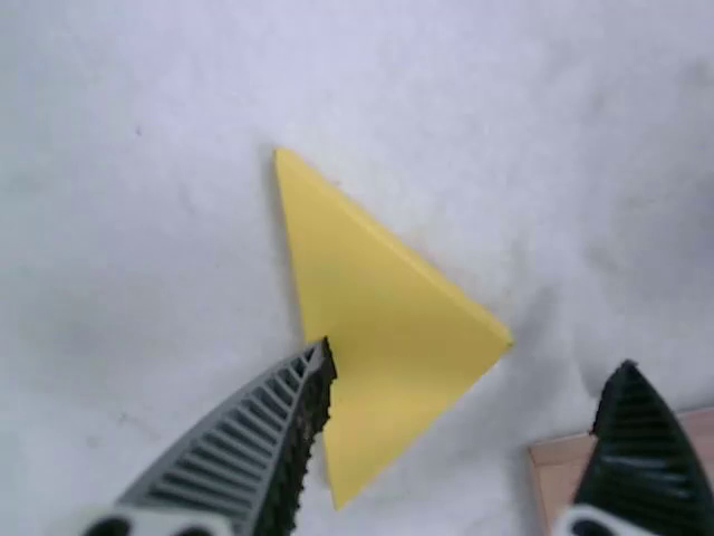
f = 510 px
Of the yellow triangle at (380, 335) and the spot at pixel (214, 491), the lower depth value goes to the spot at pixel (214, 491).
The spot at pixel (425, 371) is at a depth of 13 centimetres.
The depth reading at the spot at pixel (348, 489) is 15 centimetres.
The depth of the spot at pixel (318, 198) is 11 centimetres.
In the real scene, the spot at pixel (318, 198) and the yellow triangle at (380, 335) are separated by 4 centimetres, point to point.
